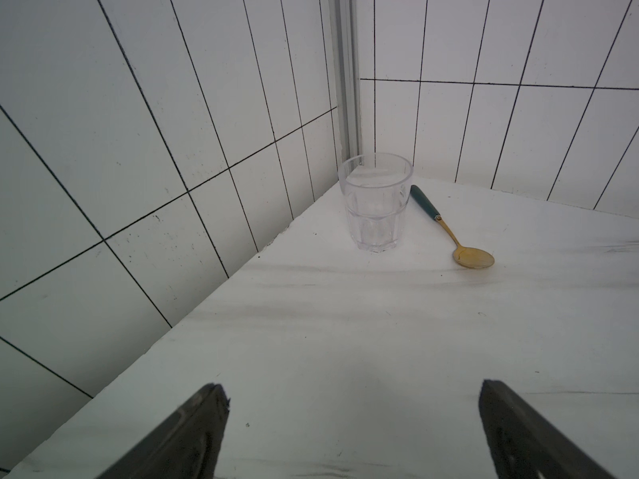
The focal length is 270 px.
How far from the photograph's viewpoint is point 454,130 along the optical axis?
1.338 feet

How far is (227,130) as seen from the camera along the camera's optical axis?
1.110 ft

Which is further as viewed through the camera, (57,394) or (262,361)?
(57,394)

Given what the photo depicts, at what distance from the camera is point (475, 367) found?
0.671ft

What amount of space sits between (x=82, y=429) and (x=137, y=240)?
150mm

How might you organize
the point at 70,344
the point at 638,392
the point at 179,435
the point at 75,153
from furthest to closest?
the point at 70,344
the point at 75,153
the point at 638,392
the point at 179,435

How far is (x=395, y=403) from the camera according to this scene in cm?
19.6

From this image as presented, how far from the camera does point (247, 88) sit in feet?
1.131

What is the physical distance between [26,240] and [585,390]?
43.7 centimetres

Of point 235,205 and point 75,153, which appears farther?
point 235,205

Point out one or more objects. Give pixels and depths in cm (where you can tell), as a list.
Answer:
- gold spoon [452, 236]: 31.5 cm
- clear glass [376, 202]

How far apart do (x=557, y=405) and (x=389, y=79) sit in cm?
43.8

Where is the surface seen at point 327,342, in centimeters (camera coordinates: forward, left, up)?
(24.1, -0.9, -8.7)

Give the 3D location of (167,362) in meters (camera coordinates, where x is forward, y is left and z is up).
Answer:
(0.253, 0.134, -0.103)

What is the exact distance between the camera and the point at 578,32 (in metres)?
0.282

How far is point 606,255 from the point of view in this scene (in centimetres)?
26.7

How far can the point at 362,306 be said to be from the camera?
0.865ft

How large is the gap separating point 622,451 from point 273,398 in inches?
9.29
